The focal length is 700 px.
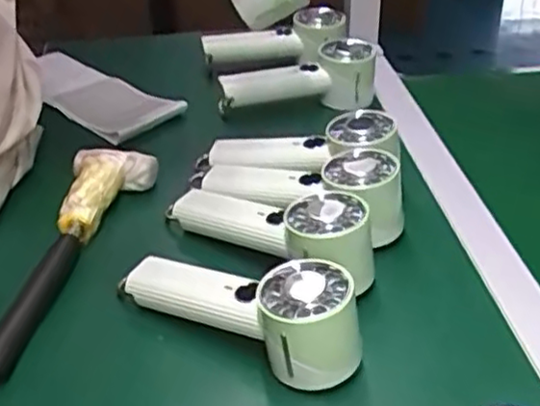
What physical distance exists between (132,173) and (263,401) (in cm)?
26.1

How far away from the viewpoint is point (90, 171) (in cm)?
61.5

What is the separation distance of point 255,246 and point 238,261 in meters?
0.027

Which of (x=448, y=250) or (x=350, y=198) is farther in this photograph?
(x=448, y=250)

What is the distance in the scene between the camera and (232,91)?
0.720 metres

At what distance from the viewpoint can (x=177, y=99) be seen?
763 millimetres

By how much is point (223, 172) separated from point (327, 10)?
29.2cm

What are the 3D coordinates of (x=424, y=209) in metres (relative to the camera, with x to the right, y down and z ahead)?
(0.141, 0.006, 0.632)

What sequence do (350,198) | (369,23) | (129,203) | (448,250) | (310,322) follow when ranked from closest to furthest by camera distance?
(310,322) < (350,198) < (448,250) < (129,203) < (369,23)

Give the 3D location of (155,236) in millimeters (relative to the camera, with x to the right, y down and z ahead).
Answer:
(-103, 30, 637)

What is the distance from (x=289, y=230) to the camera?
51.3cm

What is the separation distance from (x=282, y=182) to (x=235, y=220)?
6.1cm

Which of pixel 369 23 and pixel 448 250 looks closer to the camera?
pixel 448 250

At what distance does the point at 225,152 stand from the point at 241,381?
26.2 cm

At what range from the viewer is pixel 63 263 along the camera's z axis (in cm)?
57.1

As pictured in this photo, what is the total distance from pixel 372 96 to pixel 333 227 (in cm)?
33.5

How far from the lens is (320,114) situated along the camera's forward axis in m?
0.775

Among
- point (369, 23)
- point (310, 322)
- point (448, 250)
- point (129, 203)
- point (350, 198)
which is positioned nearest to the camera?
point (310, 322)

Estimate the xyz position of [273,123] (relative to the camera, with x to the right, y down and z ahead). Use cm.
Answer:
(0.4, -8.7, 76.7)

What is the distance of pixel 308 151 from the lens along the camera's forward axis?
2.086 ft

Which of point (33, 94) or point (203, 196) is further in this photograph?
point (33, 94)

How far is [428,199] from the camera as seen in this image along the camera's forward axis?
2.105ft

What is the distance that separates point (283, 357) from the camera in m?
0.453
